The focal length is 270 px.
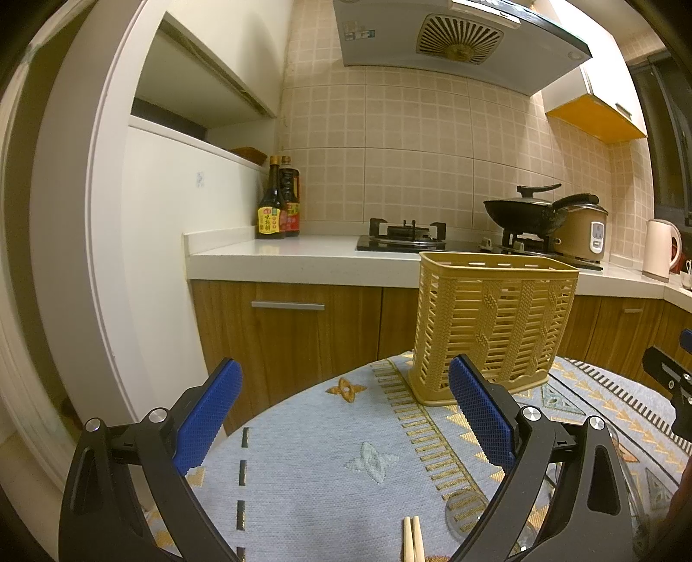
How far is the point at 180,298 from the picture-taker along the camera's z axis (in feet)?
1.53

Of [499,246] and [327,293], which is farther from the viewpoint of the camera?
[499,246]

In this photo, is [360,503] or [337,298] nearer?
[360,503]

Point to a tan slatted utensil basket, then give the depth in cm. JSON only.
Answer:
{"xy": [493, 328], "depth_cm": 21.9}

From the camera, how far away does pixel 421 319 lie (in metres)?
0.26

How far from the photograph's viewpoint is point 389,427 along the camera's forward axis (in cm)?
22.2

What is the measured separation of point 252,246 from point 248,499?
55.1 cm

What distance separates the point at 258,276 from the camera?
478 millimetres

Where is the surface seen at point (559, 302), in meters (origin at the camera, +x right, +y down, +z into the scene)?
(0.230, 0.017, 0.218)

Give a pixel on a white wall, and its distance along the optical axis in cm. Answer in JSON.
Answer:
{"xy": [143, 241], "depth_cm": 35.0}

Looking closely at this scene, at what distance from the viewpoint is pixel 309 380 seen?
54.0 centimetres

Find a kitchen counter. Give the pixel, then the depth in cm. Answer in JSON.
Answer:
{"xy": [302, 259], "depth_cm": 46.3}

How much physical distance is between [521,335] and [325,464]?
0.22m

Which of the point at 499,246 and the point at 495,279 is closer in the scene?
the point at 495,279

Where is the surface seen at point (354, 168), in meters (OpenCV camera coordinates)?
(0.035, -0.465, 0.973)

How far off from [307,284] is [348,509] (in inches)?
15.14

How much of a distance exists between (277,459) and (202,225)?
1.742ft

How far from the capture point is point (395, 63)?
0.81 metres

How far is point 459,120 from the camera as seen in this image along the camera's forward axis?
883mm

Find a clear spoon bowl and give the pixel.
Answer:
(465,509)

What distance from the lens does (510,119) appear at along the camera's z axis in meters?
0.85
